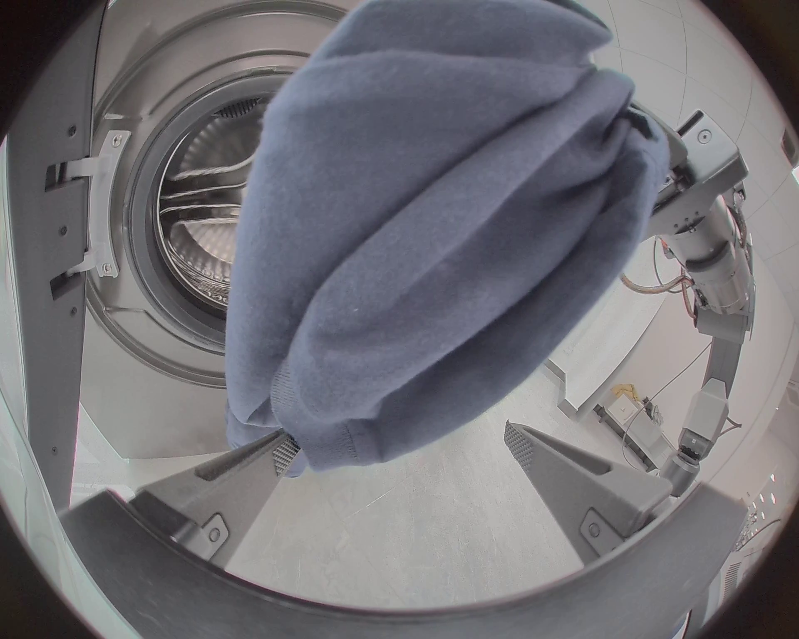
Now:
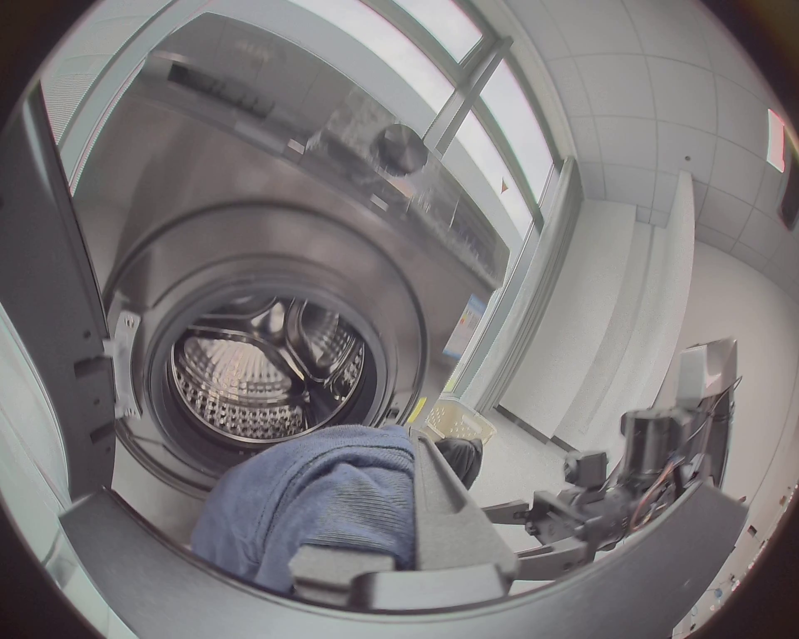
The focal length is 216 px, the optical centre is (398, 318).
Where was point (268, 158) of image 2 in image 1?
out of view
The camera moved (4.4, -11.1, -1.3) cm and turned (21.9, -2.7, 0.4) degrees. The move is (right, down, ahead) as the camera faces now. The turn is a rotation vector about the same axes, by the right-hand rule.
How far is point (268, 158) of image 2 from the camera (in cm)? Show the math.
Same point in image 1: out of view, so can't triangulate
Depth by eye: about 14.3 cm
